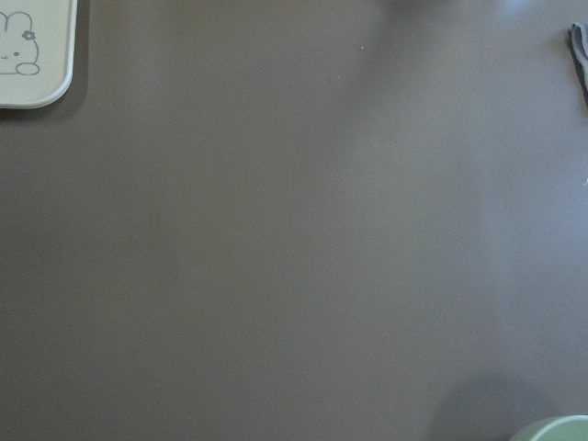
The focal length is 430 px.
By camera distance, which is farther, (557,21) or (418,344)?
(557,21)

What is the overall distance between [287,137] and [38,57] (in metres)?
0.22

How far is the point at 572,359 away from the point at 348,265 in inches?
8.71

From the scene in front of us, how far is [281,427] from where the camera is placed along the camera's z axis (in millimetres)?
322

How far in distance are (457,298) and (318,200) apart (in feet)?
0.49

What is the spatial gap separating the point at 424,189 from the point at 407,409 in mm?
191

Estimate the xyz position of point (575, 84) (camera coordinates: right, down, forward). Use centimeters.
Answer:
(30.9, -15.2, 46.8)

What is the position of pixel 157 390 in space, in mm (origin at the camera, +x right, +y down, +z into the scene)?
(-101, 123, 314)

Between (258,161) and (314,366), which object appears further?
(258,161)

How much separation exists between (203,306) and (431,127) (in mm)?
272

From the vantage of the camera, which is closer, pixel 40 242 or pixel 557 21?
pixel 40 242

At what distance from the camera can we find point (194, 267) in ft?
1.12

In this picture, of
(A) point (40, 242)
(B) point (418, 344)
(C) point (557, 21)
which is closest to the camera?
(A) point (40, 242)

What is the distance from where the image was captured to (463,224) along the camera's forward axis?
1.301ft

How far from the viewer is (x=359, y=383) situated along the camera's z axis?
34.1 centimetres

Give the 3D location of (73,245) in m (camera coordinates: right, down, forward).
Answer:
(-0.170, 0.018, 0.330)

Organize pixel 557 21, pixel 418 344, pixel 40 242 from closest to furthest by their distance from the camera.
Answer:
pixel 40 242, pixel 418 344, pixel 557 21

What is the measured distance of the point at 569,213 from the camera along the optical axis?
42.1cm

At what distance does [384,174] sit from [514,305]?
166 millimetres

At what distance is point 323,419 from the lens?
12.97 inches

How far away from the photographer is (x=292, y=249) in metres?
0.36

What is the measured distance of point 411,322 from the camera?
36.3 centimetres

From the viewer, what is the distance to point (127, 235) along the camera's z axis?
1.112 ft
